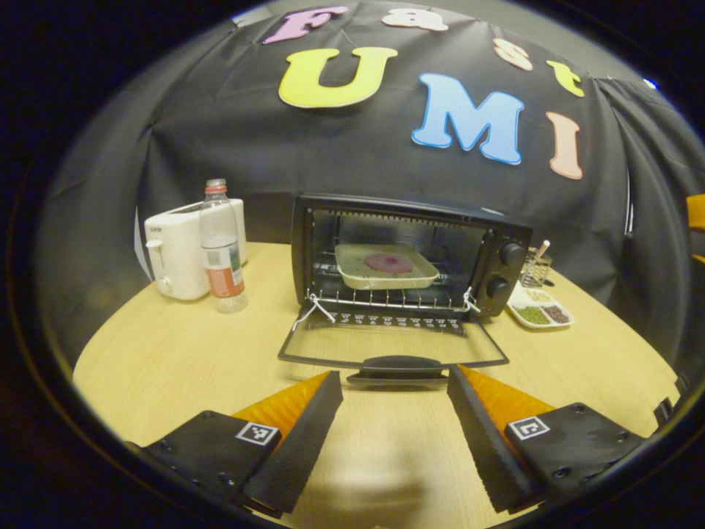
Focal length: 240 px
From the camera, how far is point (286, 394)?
4.3 inches

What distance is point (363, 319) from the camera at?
14.9 inches

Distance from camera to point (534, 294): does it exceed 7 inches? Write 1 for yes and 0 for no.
1

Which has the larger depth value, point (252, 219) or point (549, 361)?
Point (252, 219)

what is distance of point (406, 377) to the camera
9.5 inches

